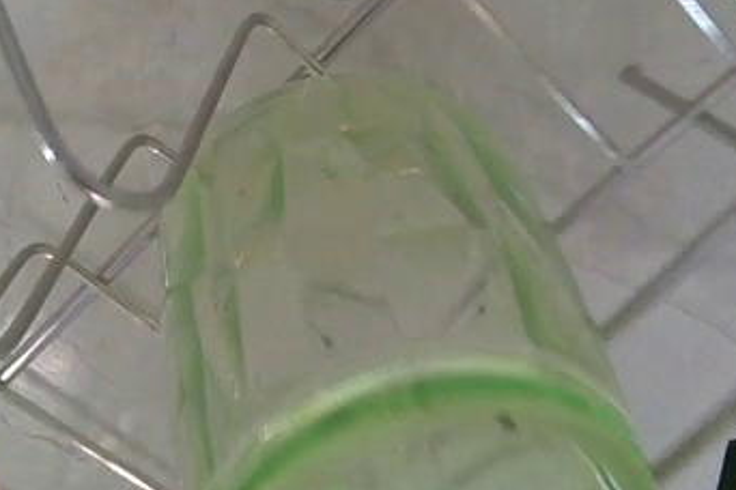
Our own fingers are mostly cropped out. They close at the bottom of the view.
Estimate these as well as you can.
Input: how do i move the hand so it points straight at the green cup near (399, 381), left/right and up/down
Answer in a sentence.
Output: Relative to where the gripper currently aims, the green cup near (399, 381) lies 0.004 meters to the right and 0.011 meters up.
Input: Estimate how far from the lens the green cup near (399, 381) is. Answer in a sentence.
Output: The depth of the green cup near (399, 381) is 0.092 meters.
